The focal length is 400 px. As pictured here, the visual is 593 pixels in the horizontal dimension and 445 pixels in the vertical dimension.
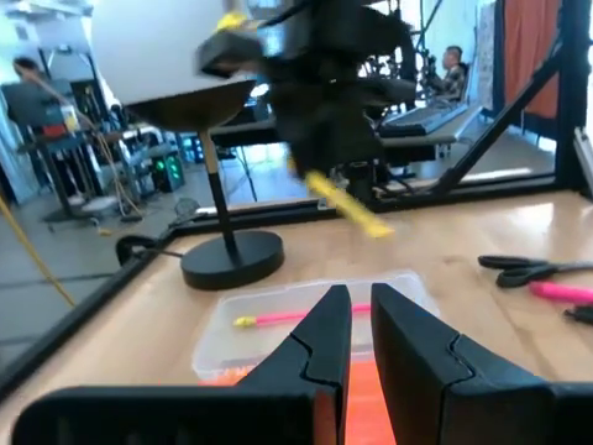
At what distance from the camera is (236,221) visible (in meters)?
0.781

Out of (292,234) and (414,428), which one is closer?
(414,428)

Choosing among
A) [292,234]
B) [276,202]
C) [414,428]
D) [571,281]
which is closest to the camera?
[414,428]

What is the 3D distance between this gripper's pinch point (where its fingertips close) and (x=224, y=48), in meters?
0.203

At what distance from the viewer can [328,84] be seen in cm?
30.6

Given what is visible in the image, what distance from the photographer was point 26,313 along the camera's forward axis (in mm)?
2666

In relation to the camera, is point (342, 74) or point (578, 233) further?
point (578, 233)

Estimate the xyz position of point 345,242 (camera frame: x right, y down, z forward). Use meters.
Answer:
(0.078, 0.032, 0.633)

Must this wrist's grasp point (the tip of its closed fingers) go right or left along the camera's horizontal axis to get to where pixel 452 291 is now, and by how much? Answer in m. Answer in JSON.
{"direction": "right", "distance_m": 0.163}

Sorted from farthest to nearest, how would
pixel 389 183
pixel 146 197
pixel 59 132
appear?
pixel 146 197 > pixel 59 132 > pixel 389 183

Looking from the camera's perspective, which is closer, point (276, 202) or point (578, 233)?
point (578, 233)

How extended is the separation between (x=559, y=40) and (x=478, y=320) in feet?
1.662

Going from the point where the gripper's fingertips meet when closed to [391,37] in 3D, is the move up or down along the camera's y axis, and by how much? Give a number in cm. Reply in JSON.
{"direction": "up", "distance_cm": 14.6}

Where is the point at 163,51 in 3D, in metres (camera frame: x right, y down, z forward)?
(-0.146, -0.189, 0.452)

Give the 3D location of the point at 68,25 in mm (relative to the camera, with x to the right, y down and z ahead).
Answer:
(-2646, -2295, 4802)

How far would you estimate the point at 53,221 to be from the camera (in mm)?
4605

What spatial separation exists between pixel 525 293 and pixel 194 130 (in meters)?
0.436

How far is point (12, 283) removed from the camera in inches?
126.97

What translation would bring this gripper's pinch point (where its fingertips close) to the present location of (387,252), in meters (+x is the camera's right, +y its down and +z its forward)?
(0.116, 0.024, 0.466)

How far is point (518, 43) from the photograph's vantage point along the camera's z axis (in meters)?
3.580

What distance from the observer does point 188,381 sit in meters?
0.386

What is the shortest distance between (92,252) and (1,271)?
739 millimetres

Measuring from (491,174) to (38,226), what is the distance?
515.0cm

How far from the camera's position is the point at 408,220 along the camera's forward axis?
26.72 inches

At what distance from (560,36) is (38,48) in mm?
5600

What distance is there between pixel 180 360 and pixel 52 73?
5166mm

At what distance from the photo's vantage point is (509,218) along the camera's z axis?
24.13 inches
